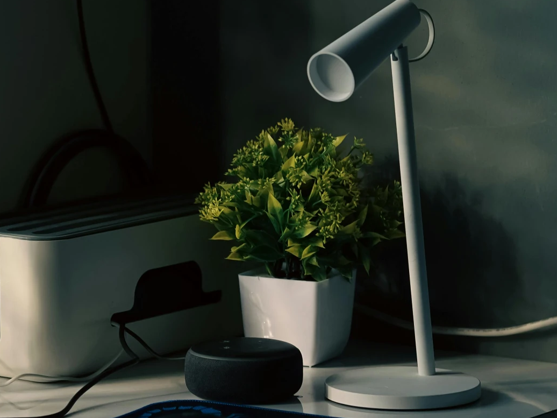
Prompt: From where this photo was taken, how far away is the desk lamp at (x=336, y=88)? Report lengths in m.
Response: 1.8

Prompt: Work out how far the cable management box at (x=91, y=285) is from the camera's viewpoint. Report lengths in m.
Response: 1.9

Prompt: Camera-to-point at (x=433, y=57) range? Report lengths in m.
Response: 2.0

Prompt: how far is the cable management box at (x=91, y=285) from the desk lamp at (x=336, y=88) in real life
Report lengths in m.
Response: 0.3

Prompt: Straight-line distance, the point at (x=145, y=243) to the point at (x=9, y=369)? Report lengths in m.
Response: 0.2

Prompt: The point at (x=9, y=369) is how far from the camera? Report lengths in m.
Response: 2.0

